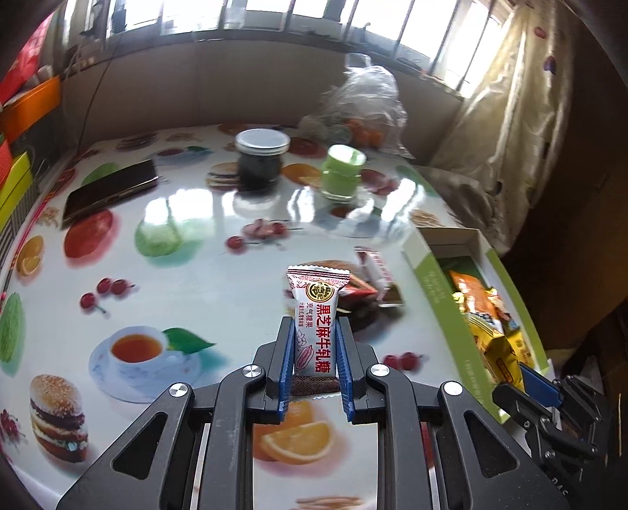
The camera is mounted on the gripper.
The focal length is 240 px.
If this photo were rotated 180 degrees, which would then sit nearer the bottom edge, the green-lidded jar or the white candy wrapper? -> The green-lidded jar.
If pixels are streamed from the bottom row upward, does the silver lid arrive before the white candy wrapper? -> No.
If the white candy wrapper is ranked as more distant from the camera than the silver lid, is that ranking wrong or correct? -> Wrong.
